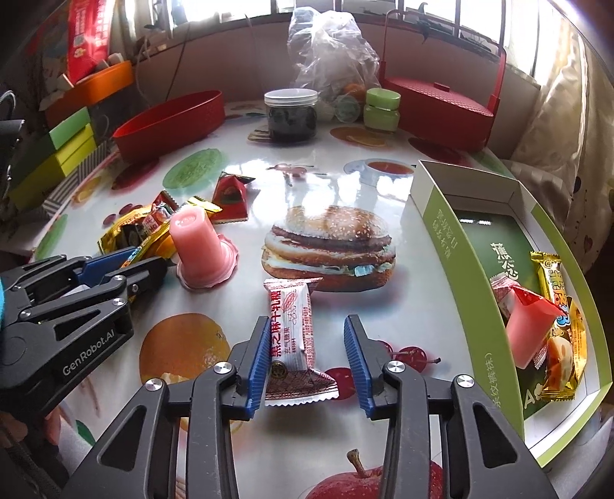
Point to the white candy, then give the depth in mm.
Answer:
(293, 337), 106 mm

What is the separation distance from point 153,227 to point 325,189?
0.503 ft

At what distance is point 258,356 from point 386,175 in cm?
21.2

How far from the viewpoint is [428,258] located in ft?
0.517

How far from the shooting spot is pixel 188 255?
0.437 ft

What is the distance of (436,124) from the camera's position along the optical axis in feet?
0.900

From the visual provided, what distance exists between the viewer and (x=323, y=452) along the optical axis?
8.8 cm

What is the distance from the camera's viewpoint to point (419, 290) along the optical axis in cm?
14.2

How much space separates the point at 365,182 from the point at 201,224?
15.8 centimetres

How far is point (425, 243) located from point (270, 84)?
0.509 meters

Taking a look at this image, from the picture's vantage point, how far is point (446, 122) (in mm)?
264

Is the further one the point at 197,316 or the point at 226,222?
the point at 226,222

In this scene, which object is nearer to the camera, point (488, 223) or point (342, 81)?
point (488, 223)

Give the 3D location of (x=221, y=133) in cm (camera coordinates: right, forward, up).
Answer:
(-13.3, 31.3, 19.9)

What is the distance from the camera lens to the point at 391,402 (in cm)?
6.3

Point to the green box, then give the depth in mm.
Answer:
(476, 306), 110 mm

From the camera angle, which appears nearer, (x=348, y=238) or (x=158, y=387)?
(x=158, y=387)

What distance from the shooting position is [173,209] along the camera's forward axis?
0.176m

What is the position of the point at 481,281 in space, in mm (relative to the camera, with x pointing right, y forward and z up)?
(99, 106, -11)
